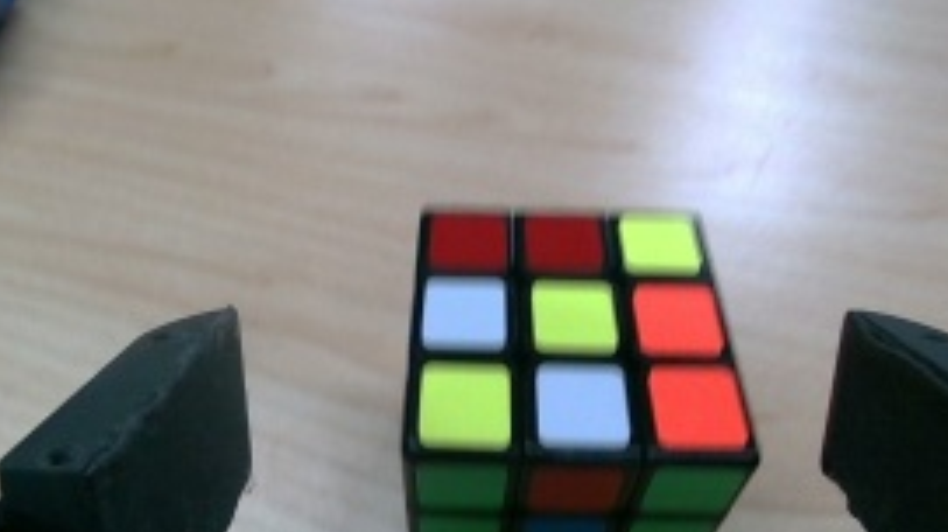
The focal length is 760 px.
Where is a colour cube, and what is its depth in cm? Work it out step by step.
Location: (582, 453)
Opposite edges: (407, 402), (746, 402)
Size in pixels = 746 - 407 = 339 px
Real size ≈ 5.5 cm
Distance = focal length * real size / size in pixels = 760 * 5.5 / 339 = 12.3 cm
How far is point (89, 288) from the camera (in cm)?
21.0
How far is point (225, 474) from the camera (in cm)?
8.7
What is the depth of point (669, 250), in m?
0.14
